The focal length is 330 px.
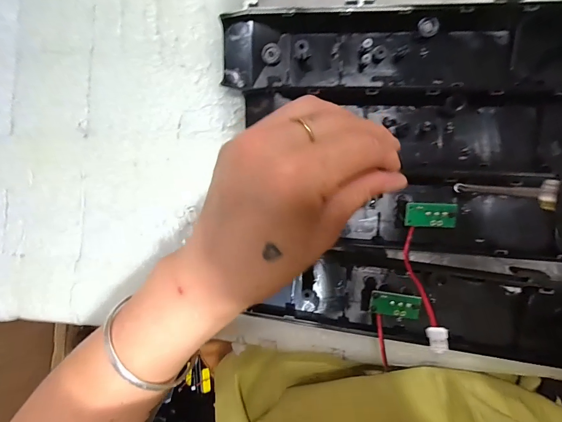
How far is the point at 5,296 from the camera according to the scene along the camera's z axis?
0.839 feet

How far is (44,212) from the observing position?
0.836 feet

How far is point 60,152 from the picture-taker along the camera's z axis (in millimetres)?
253

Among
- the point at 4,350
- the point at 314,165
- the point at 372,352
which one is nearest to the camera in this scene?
the point at 314,165

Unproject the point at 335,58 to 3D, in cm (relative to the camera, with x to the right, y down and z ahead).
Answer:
(3.8, -10.8, 23.7)

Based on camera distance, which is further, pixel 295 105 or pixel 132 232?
pixel 132 232

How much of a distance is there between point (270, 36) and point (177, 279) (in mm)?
179

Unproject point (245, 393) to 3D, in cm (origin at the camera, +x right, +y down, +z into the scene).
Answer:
(-3.6, 18.6, 33.9)

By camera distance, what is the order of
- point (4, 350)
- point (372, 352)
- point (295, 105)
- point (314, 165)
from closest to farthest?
point (314, 165) → point (295, 105) → point (372, 352) → point (4, 350)

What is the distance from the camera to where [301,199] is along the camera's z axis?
0.428ft

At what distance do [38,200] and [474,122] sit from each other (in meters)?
0.327

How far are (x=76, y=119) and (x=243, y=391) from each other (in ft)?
0.966

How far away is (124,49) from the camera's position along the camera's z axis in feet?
0.828

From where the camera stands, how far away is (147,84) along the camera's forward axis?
0.251 metres

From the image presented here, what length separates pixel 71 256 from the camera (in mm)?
252

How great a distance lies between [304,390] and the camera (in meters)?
0.244

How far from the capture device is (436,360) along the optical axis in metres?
0.234

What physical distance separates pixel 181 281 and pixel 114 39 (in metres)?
0.206

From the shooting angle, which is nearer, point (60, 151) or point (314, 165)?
point (314, 165)

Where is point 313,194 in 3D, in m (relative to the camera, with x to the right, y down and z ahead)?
(0.013, -0.006, 0.133)

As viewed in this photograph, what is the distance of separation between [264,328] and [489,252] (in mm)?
159

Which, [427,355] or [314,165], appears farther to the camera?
[427,355]

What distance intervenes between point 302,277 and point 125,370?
4.84 inches
